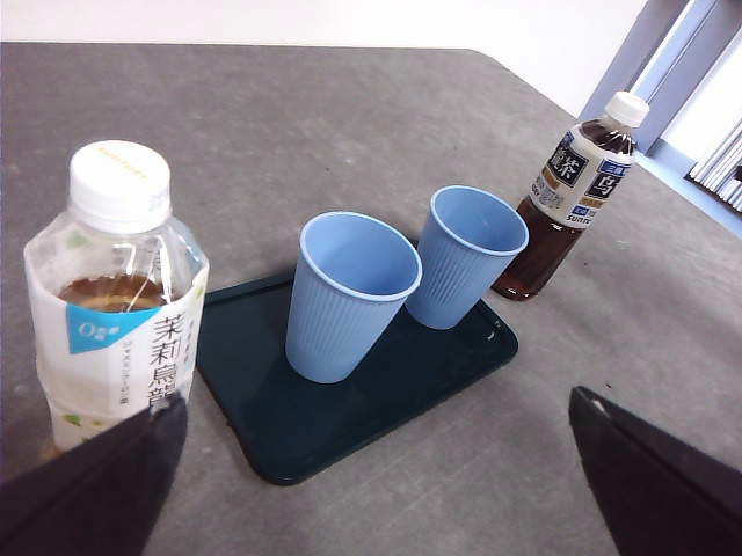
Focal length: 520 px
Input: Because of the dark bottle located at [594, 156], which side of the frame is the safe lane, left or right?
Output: left
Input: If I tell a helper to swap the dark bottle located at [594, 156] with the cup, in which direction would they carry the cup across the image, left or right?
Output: right
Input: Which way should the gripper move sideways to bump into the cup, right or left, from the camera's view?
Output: right
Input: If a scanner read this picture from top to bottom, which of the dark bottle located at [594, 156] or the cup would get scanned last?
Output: the cup
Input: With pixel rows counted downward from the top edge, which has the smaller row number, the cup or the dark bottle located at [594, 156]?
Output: the dark bottle
